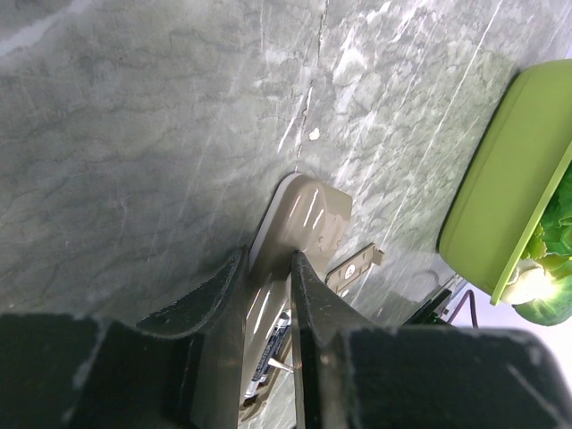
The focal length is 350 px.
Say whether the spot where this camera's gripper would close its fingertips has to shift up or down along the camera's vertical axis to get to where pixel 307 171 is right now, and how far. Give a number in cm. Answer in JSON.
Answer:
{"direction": "up", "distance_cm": 3.9}

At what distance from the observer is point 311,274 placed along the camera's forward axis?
0.112m

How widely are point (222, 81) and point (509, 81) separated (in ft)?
1.195

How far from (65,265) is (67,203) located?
0.019 m

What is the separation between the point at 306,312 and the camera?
0.272 ft

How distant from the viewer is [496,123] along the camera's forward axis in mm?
353

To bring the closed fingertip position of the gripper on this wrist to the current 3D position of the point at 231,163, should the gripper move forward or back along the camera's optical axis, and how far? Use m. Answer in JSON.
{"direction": "back", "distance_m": 0.022}

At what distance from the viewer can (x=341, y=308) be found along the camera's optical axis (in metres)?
0.087

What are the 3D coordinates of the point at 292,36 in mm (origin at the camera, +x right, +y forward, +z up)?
(3, 124, 64)

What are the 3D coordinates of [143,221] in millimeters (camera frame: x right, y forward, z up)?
(-45, 110, -1)

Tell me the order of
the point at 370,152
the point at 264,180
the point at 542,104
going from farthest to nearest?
the point at 542,104 > the point at 370,152 > the point at 264,180

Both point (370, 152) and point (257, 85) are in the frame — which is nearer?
point (257, 85)

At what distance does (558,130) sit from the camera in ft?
1.009

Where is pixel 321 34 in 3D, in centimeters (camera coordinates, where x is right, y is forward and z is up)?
(1.4, 13.4, 7.0)

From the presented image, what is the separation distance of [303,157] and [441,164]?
0.630ft

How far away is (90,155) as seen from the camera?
0.298 feet

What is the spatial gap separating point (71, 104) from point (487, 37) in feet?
0.956

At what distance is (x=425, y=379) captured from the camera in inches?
1.21

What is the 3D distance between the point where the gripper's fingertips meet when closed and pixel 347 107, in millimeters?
80

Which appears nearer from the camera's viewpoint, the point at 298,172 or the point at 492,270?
the point at 298,172

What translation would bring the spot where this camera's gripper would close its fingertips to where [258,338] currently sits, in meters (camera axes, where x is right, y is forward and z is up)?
(-0.006, 0.004, -0.036)

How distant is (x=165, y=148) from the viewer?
10.6 centimetres

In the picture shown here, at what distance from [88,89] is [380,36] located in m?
0.131

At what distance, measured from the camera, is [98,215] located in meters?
0.099

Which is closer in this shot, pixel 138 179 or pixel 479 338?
pixel 479 338

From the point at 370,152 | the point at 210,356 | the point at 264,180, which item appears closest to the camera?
the point at 210,356

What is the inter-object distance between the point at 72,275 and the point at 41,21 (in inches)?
2.57
